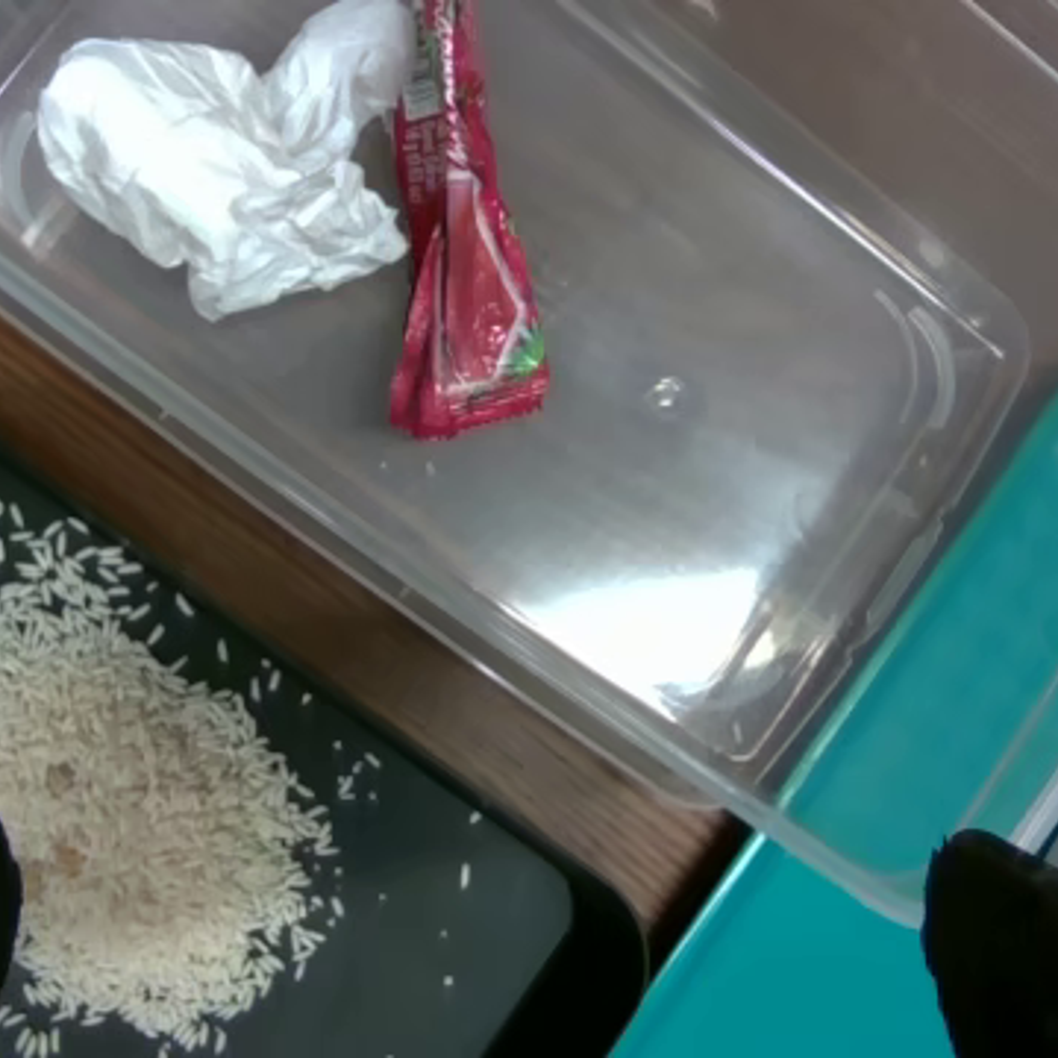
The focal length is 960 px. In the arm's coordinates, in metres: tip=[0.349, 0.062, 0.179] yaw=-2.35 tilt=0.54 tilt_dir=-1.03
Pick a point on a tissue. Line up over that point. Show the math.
Tissue: at (195, 148)
Where the gripper would land: (379, 690)
Offset right in the image ~ -0.047 m
Offset up in the image ~ 0.130 m
Image right, in the arm's axes = (cos(yaw), sin(yaw)) = (cos(-2.35), sin(-2.35)) = (-0.703, -0.711)
Image up, in the arm's axes = (-sin(yaw), cos(yaw)) = (0.711, -0.703)
Move = offset right * image right + offset up * image up = -0.047 * (-0.703, -0.711) + 0.130 * (0.711, -0.703) = (0.125, -0.058) m
New position = tip + move = (0.349, 0.062) + (0.125, -0.058) = (0.474, 0.004) m
Length of the move = sqrt(0.125**2 + (-0.058)**2) = 0.138 m
Lined up before moving (within 0.02 m)? 0.138 >= 0.02, so no
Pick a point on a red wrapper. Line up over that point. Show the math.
Red wrapper: at (468, 377)
Where the gripper would land: (379, 690)
Offset right in the image ~ 0.021 m
Offset up in the image ~ 0.085 m
Image right, in the arm's axes = (cos(yaw), sin(yaw)) = (cos(-2.35), sin(-2.35)) = (-0.703, -0.711)
Image up, in the arm's axes = (-sin(yaw), cos(yaw)) = (0.711, -0.703)
Move = offset right * image right + offset up * image up = 0.021 * (-0.703, -0.711) + 0.085 * (0.711, -0.703) = (0.046, -0.075) m
New position = tip + move = (0.349, 0.062) + (0.046, -0.075) = (0.395, -0.013) m
Length of the move = sqrt(0.046**2 + (-0.075)**2) = 0.088 m
Lined up before moving (within 0.02 m)? 0.088 >= 0.02, so no
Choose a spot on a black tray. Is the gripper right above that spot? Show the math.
Black tray: at (542, 956)
Where the gripper would land: (379, 690)
Offset right in the image ~ 0.048 m
Offset up in the image ~ -0.079 m
Image right, in the arm's axes = (cos(yaw), sin(yaw)) = (cos(-2.35), sin(-2.35)) = (-0.703, -0.711)
Image up, in the arm's axes = (-sin(yaw), cos(yaw)) = (0.711, -0.703)
Move = offset right * image right + offset up * image up = 0.048 * (-0.703, -0.711) + (-0.079) * (0.711, -0.703) = (-0.090, 0.021) m
New position = tip + move = (0.349, 0.062) + (-0.090, 0.021) = (0.259, 0.083) m
Length of the move = sqrt((-0.090)**2 + 0.021**2) = 0.092 m
Lined up (within 0.02 m)? 0.092 >= 0.02, so no
